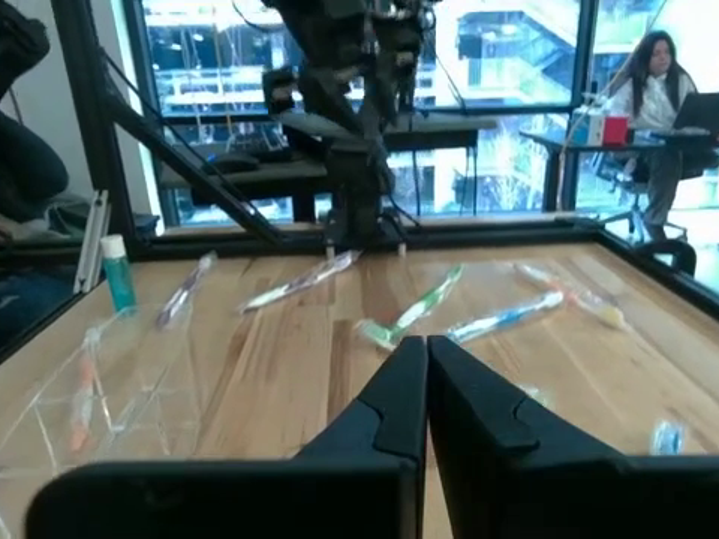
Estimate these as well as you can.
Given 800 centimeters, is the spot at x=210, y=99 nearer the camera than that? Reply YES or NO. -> YES.
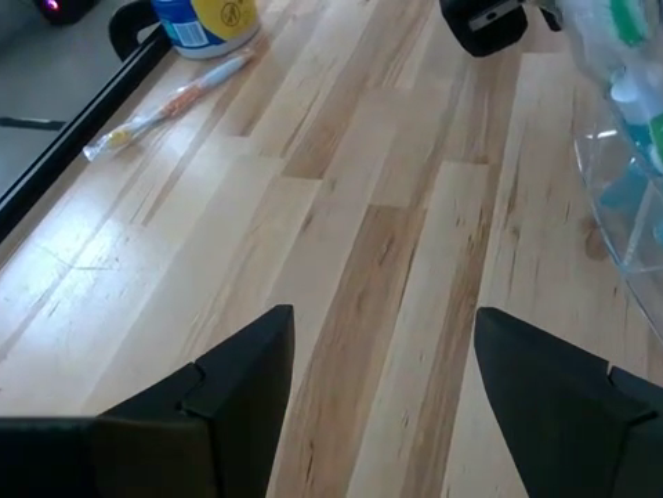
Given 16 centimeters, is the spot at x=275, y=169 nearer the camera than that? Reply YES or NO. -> NO.
